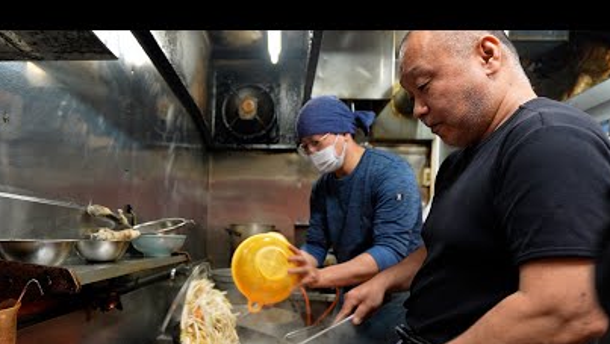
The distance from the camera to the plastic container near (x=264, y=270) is 124 centimetres.
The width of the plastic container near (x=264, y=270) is 20 centimetres.
